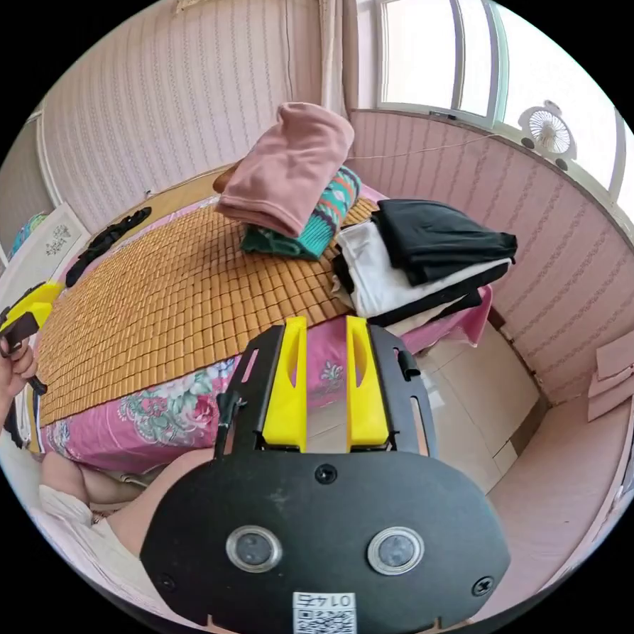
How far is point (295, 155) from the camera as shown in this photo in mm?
236

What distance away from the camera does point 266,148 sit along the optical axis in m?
0.25

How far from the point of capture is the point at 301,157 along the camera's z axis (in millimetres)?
236

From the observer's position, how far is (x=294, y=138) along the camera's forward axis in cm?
23.3
